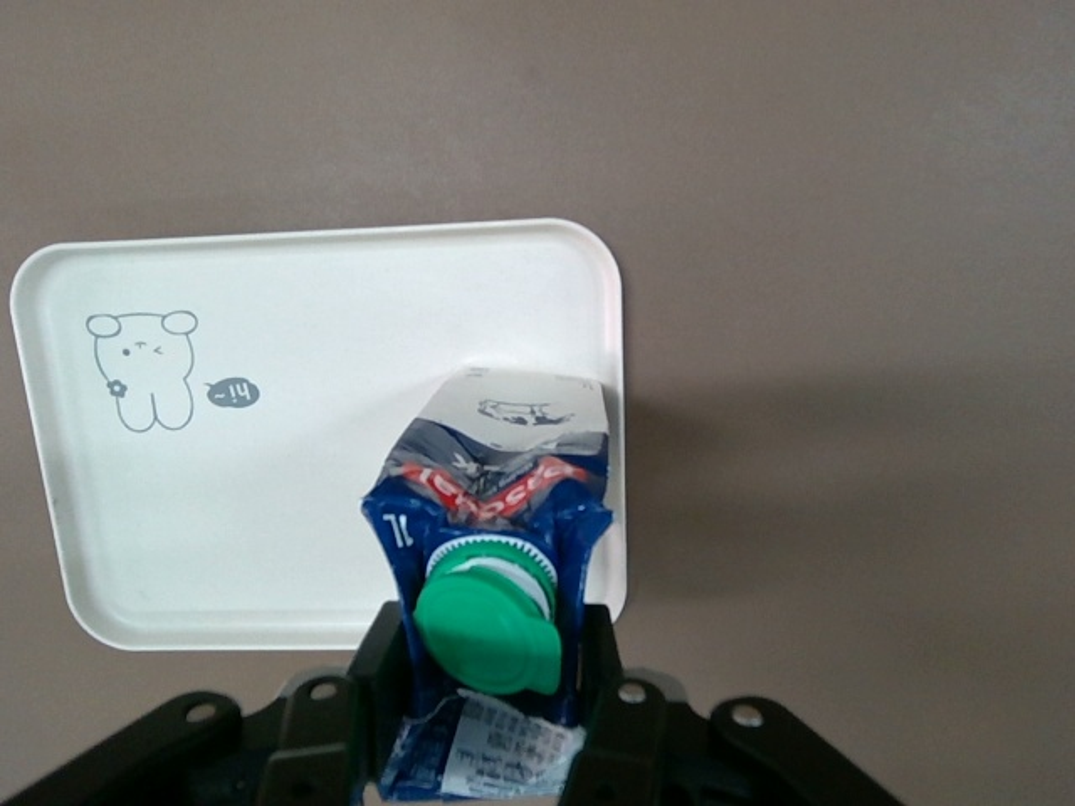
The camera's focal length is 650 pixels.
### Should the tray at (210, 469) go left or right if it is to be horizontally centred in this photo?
right

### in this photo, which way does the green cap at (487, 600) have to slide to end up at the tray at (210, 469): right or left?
left

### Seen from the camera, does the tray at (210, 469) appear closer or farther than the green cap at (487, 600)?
farther

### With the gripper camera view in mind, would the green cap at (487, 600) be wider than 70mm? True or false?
false

